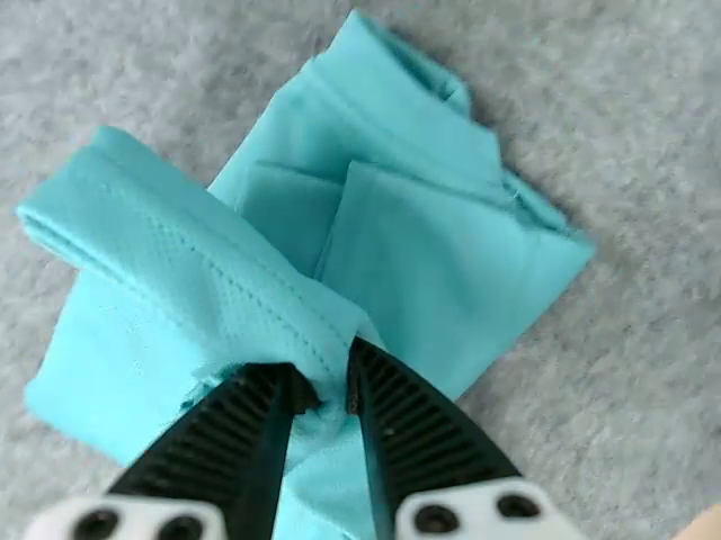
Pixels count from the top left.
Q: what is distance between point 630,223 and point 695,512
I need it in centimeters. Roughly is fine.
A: 12
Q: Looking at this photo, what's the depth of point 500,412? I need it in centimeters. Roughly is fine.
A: 19
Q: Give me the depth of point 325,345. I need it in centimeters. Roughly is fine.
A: 12
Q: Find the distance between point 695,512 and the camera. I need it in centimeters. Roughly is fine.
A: 19
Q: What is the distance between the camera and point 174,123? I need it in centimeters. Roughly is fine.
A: 19
